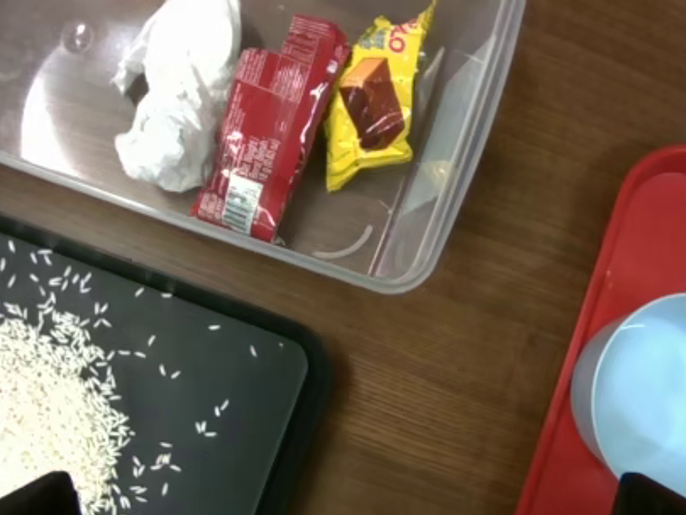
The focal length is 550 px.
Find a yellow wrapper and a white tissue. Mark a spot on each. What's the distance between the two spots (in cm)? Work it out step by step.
Yellow wrapper: at (373, 95), depth ≈ 28.3 cm
White tissue: at (185, 48), depth ≈ 27.6 cm
Gap across the image ≈ 9.7 cm
Depth gap = 28.3 - 27.6 = 0.7 cm
Distance = sqrt(gap across the image^2 + depth gap^2) = sqrt(9.7^2 + 0.7^2) = 9.7 cm
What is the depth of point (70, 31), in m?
0.31
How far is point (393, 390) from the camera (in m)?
0.33
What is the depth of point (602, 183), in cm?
34.5
